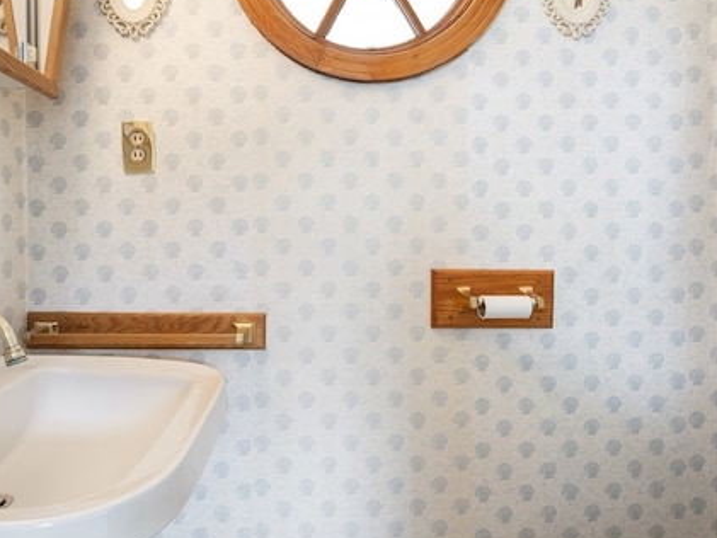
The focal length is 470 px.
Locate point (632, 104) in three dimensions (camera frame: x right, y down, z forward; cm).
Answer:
(68, -42, 123)

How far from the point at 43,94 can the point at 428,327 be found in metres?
1.07

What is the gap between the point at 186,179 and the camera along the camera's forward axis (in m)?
1.12

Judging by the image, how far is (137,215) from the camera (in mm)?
1112

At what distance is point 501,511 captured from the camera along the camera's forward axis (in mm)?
1269

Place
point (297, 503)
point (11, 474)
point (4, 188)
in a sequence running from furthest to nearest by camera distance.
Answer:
1. point (297, 503)
2. point (4, 188)
3. point (11, 474)

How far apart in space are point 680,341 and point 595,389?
247mm

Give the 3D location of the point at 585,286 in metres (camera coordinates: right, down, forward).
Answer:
(0.56, 0.04, 1.25)

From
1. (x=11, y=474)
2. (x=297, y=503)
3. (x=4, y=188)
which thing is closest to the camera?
(x=11, y=474)

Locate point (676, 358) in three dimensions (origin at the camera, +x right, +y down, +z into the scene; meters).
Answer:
(0.79, 0.22, 1.29)

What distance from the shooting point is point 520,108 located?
1197 millimetres

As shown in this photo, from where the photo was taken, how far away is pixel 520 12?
118 cm

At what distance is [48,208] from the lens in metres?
1.09

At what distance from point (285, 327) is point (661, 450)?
3.29ft

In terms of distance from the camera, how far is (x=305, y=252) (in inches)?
45.7

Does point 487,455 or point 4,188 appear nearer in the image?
point 4,188

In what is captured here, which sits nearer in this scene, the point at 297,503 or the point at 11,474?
the point at 11,474

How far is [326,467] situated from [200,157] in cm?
84

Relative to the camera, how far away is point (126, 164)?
1.10m

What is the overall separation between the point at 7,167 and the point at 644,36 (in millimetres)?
1593

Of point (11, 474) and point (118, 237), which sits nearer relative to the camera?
point (11, 474)

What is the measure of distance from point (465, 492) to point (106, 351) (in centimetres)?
97

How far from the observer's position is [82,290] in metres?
1.11
